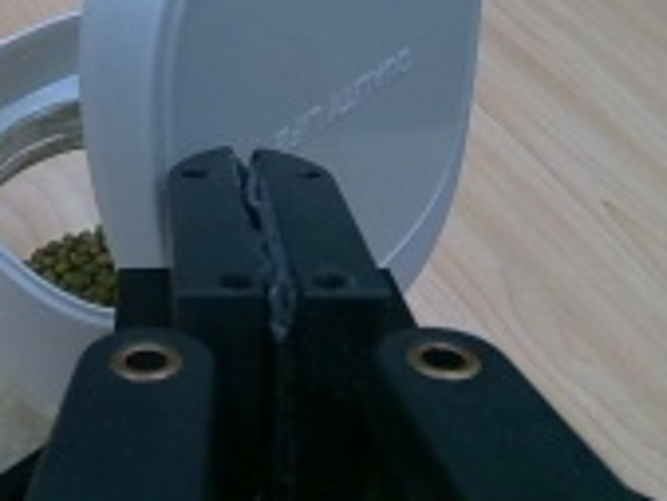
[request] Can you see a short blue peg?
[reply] Nope
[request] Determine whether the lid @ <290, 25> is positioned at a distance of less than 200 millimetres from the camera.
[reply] Yep
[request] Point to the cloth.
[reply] The camera can't see the cloth from here.
